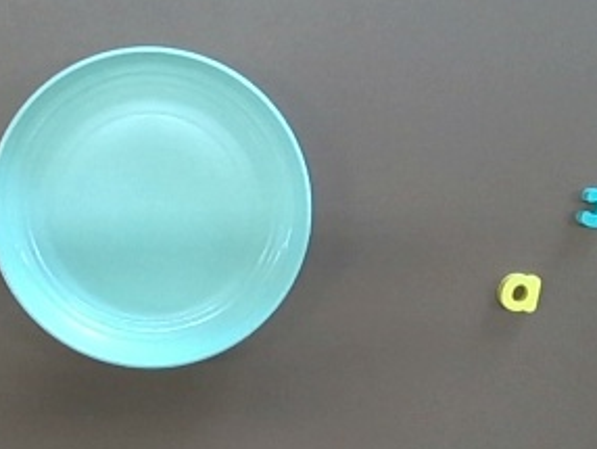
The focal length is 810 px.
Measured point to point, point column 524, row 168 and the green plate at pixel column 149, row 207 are 0.242m apart.
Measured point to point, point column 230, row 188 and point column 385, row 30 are 0.136m apart.
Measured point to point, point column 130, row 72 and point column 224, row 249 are 0.124m apart.
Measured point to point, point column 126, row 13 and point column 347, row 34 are 0.136m apart.
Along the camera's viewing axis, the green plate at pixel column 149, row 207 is 0.503m out.
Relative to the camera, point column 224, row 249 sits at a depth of 0.513m.
